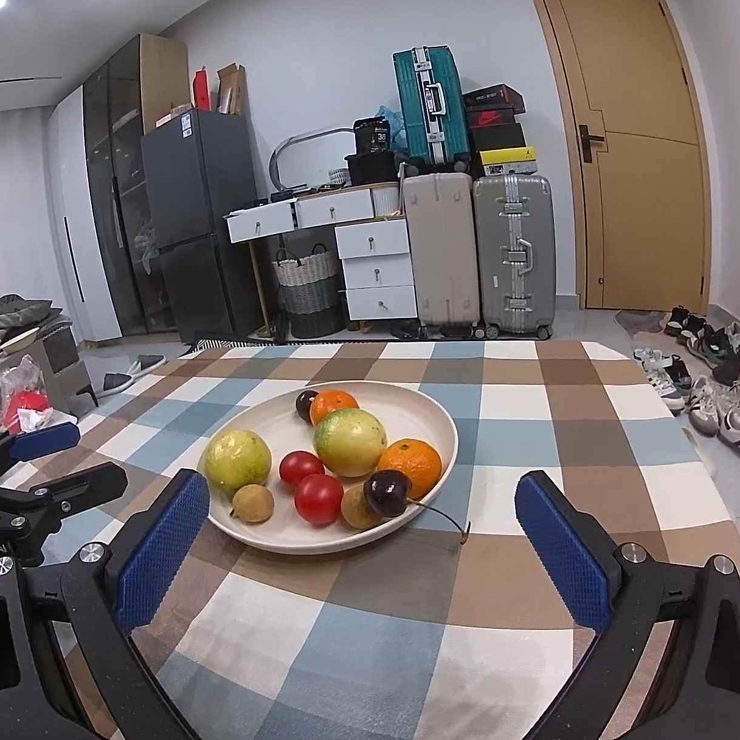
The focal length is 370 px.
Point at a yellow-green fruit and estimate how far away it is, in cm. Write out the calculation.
Pixel: (349, 436)
Opposite edges: (326, 466), (375, 418)
Size in pixels = √((375 - 326)² + (466 - 418)²) = 69 px
True size ≈ 4.7 cm
Depth = focal length · true size / size in pixels = 370 · 4.7 / 69 = 25.2 cm
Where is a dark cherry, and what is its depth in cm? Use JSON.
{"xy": [306, 398], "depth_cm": 33.5}
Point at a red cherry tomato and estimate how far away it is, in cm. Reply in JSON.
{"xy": [319, 494], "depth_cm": 22.1}
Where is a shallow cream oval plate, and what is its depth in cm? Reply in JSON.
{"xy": [410, 414], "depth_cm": 31.6}
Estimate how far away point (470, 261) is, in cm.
158.9
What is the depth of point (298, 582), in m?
0.19
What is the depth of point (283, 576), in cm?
19.2
